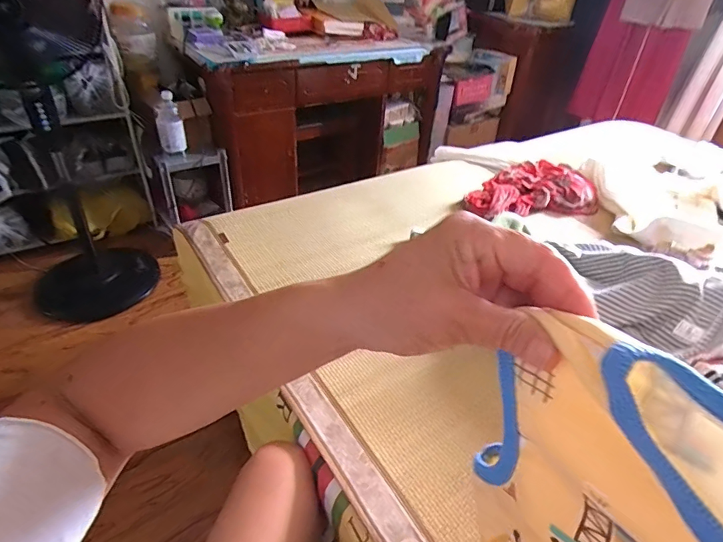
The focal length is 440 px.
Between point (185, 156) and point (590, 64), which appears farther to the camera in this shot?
point (590, 64)

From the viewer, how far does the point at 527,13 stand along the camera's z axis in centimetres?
208.6

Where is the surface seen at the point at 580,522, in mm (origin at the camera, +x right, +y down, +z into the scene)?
(117, 134, 232)

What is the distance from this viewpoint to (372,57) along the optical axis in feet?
5.446

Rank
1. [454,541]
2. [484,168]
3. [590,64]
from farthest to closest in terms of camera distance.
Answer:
[590,64] > [484,168] > [454,541]

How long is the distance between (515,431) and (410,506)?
352 mm

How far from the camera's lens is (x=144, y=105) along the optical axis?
59.30 inches

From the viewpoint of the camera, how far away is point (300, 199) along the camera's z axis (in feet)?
3.590

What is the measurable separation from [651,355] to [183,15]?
5.951 feet

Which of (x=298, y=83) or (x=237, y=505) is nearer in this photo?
(x=237, y=505)

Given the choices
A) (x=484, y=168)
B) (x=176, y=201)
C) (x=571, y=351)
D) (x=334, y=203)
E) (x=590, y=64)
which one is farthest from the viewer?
(x=590, y=64)

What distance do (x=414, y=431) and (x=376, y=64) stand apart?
4.919 ft

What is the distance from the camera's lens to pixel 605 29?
1.880 m

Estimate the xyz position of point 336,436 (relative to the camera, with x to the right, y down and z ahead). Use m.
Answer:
(-0.034, 0.229, 0.605)

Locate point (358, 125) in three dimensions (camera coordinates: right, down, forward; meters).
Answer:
(-0.013, -0.603, 1.816)

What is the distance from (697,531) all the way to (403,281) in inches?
6.26

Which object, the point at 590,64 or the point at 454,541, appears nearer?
the point at 454,541

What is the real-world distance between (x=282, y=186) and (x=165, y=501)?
45.30 inches

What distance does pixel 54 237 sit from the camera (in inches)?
59.04

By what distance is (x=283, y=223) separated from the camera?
1.027 meters

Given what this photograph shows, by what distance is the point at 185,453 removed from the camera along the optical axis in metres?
1.038

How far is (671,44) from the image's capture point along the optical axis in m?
1.851

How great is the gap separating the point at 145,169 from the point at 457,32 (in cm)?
150.9
